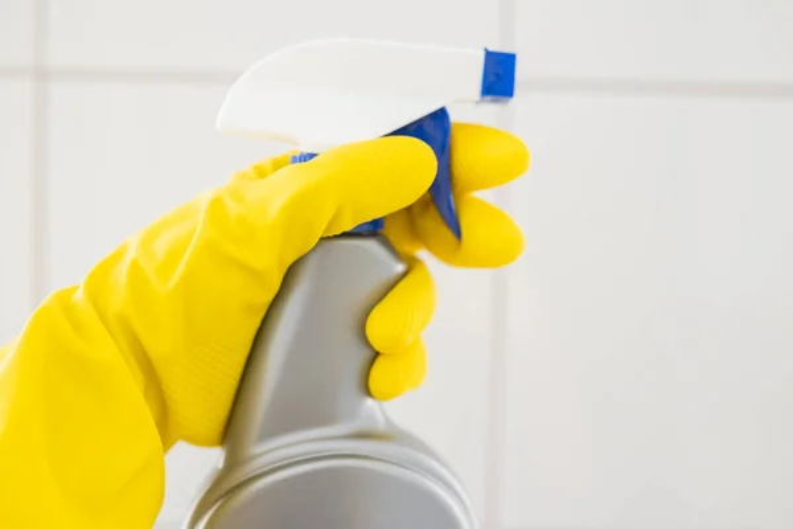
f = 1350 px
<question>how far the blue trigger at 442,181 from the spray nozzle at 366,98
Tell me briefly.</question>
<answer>Approximately 1.8 in.</answer>
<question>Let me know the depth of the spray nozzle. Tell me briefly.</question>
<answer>About 20.7 in.</answer>
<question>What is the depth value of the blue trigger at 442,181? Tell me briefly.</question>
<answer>I'd say 21.4 in.</answer>
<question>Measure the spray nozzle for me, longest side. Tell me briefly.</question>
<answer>I make the spray nozzle about 4.4 in.</answer>
